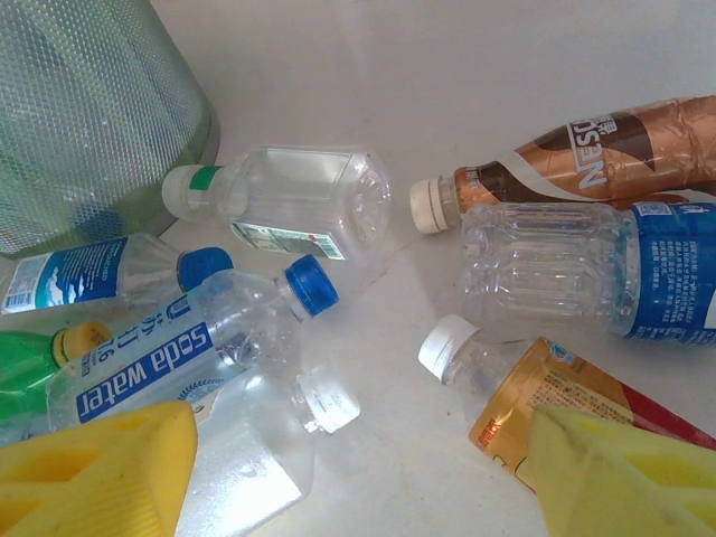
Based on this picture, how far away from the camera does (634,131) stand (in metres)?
0.206

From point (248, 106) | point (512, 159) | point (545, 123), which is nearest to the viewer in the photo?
point (512, 159)

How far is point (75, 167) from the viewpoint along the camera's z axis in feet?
0.885

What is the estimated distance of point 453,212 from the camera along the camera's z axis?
0.825 feet

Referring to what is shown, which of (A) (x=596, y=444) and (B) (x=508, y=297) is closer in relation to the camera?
(A) (x=596, y=444)

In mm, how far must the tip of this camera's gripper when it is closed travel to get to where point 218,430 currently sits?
119

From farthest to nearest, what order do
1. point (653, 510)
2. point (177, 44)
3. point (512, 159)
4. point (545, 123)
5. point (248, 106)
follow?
point (177, 44), point (248, 106), point (545, 123), point (512, 159), point (653, 510)

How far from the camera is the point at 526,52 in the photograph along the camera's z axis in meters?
0.332

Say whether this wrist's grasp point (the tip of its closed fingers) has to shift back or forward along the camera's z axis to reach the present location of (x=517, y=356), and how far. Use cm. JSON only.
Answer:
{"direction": "forward", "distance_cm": 8.8}

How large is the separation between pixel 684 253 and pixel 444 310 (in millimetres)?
117

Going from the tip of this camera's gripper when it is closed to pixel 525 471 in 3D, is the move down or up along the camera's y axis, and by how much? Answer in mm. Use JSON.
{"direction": "down", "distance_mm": 45}

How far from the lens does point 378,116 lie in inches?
13.40

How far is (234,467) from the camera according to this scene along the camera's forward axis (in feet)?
0.601

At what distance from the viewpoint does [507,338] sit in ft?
0.660

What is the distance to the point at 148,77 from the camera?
288 millimetres

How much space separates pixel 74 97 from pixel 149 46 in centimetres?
6.8

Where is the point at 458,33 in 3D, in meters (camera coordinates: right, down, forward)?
(0.085, -0.195, 0.362)

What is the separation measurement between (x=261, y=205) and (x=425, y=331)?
120 mm

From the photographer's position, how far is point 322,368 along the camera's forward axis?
0.681ft

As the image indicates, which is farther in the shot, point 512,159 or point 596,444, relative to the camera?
point 512,159

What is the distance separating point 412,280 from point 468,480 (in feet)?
0.370

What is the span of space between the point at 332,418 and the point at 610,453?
14.5 centimetres

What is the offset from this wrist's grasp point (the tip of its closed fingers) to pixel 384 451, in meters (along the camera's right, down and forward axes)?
(0.013, 0.061, 0.132)

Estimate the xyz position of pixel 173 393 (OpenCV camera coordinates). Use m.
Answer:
(-0.088, 0.061, 0.212)

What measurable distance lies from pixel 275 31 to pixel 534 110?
0.272 metres

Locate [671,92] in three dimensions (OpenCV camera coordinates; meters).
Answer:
(0.205, -0.114, 0.282)
